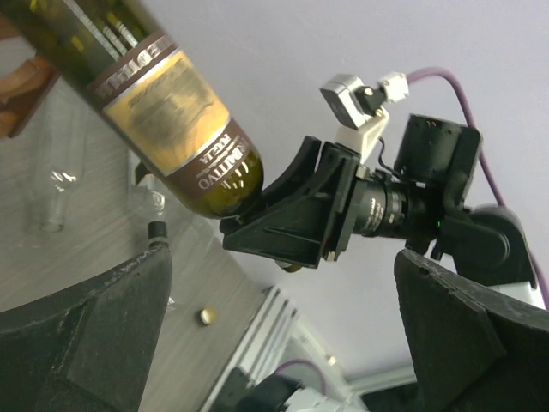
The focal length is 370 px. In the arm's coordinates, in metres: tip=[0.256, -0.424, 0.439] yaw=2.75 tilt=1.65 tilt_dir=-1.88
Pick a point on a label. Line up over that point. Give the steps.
Label: at (158, 99)
Where the gripper would land: below the image
Gap right in the image ≈ -0.059 m
Gap up in the image ≈ 0.119 m
Image right, in the arm's axes = (cos(yaw), sin(yaw)) = (cos(2.75), sin(2.75)) = (-0.924, 0.382)
Image up, in the arm's axes = (-sin(yaw), cos(yaw)) = (-0.382, -0.924)
Move = gap right × image right + gap up × image up = -0.059 × (-0.924, 0.382) + 0.119 × (-0.382, -0.924) = (0.009, -0.132) m
Goal = tip + move = (0.256, -0.424) + (0.009, -0.132) = (0.265, -0.556) m
Distance to move = √(0.009² + (-0.132)²) = 0.132 m
Lined up already (within 0.02 m)? 0.132 ≥ 0.02, so no
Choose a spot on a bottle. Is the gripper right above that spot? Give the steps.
Bottle: at (99, 39)
Where the gripper would land: below the image
Gap right in the image ≈ -0.102 m
Gap up in the image ≈ 0.128 m
Image right, in the arm's axes = (cos(yaw), sin(yaw)) = (cos(2.75), sin(2.75)) = (-0.924, 0.382)
Image up, in the arm's axes = (-sin(yaw), cos(yaw)) = (-0.382, -0.924)
Move = gap right × image right + gap up × image up = -0.102 × (-0.924, 0.382) + 0.128 × (-0.382, -0.924) = (0.045, -0.157) m
Goal = tip + move = (0.256, -0.424) + (0.045, -0.157) = (0.301, -0.581) m
Distance to move = √(0.045² + (-0.157)²) = 0.163 m
Lined up (within 0.02 m)? 0.163 ≥ 0.02, so no
